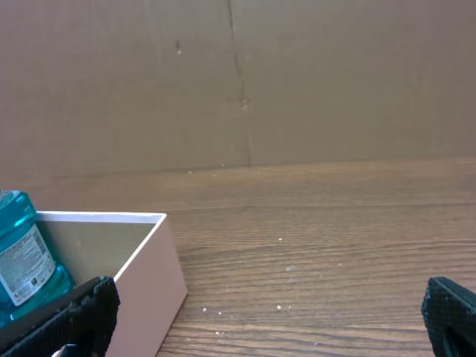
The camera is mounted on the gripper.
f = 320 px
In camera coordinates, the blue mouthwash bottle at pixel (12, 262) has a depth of 0.29 metres.
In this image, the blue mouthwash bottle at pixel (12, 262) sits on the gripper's left.
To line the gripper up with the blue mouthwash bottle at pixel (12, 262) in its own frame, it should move 0.23 metres left and 0.12 metres down.
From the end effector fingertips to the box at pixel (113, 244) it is 0.29 metres.
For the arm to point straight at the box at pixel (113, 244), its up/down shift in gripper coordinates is 0.13 metres down.
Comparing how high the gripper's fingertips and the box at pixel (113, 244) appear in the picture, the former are lower.
